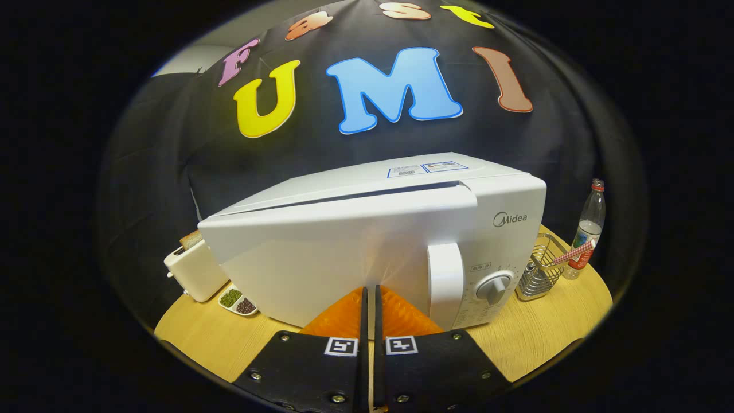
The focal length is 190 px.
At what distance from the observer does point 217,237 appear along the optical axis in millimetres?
158

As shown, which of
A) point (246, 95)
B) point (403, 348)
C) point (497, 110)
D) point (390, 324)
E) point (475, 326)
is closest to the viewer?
point (403, 348)

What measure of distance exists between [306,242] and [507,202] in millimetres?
145

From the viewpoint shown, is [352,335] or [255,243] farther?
[255,243]

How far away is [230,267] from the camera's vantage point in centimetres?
18.2

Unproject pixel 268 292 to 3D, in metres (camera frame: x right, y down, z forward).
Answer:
(-0.130, 0.112, 0.189)

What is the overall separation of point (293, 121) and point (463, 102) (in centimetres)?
49.3

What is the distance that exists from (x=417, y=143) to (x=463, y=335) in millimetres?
493

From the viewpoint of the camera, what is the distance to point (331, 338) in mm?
67

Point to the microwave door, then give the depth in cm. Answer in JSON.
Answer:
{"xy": [338, 258], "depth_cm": 13.4}

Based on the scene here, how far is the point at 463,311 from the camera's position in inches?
6.47

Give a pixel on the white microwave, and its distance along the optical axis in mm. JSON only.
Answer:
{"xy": [504, 201], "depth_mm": 100}

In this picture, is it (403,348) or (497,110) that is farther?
(497,110)

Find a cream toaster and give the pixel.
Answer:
[195,269]

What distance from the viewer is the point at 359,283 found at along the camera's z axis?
0.476 ft

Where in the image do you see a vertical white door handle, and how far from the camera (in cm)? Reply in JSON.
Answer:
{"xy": [445, 284], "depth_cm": 10.1}

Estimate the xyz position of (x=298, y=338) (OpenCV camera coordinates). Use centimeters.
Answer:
(-3.5, 6.7, 6.4)

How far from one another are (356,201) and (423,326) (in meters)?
0.098

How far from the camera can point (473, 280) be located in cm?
13.6

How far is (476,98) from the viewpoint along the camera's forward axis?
358 mm

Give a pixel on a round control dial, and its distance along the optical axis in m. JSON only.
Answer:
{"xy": [493, 288], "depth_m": 0.130}

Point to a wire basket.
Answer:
(542, 269)

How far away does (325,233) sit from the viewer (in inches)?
4.91
